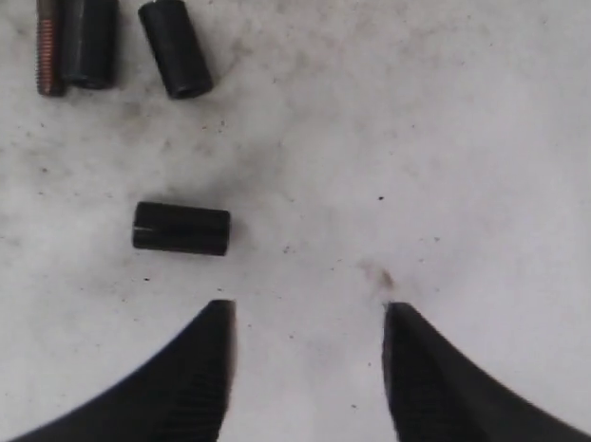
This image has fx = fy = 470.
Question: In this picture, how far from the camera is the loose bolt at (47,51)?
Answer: 16.3 cm.

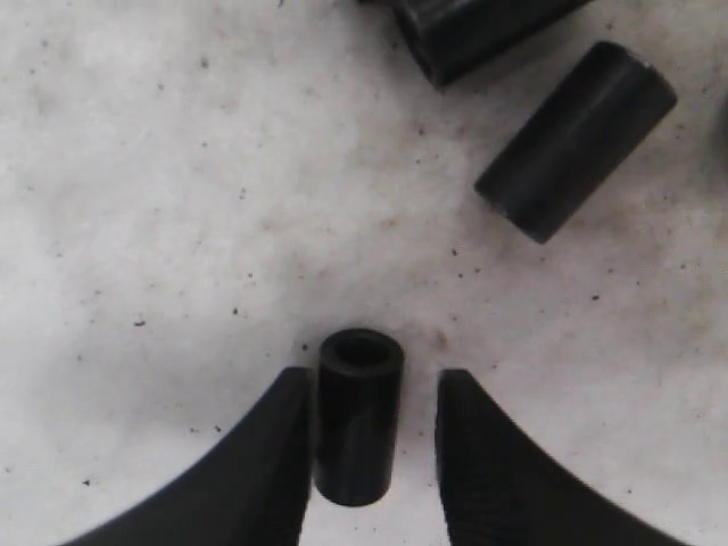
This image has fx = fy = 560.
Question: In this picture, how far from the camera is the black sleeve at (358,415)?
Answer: 11.0 cm.

